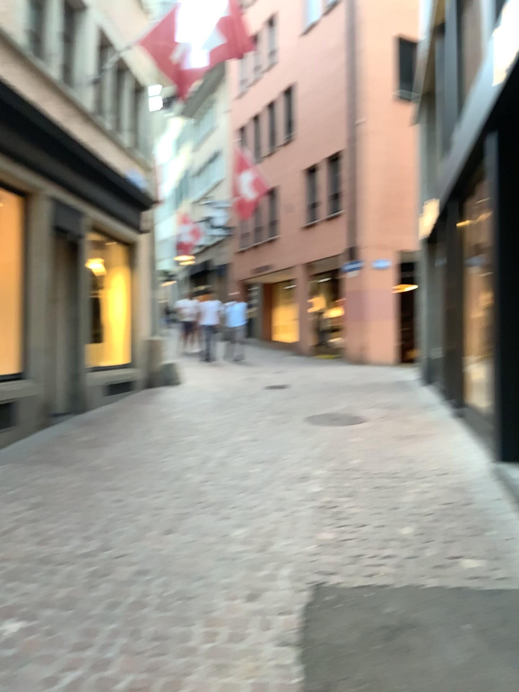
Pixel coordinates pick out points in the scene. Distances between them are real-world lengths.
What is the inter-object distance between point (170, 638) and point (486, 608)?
1.37 meters

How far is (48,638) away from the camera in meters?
2.38

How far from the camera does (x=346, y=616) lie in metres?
2.49

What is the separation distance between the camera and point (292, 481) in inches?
176

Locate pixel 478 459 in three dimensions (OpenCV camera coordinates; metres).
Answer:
(1.82, 1.00, 4.80)

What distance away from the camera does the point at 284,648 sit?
2.25 meters

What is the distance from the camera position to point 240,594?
8.80 feet

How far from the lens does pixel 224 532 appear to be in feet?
11.3

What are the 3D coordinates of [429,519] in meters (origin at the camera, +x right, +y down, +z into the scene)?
(1.06, 1.12, 3.60)

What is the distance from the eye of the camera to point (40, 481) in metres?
4.51

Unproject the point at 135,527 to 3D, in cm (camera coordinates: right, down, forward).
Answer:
(-76, 116, 356)

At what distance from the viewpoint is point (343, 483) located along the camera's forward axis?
14.3 feet

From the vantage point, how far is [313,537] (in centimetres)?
335

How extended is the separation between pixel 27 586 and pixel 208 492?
1608 mm

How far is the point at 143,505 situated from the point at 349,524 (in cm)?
139
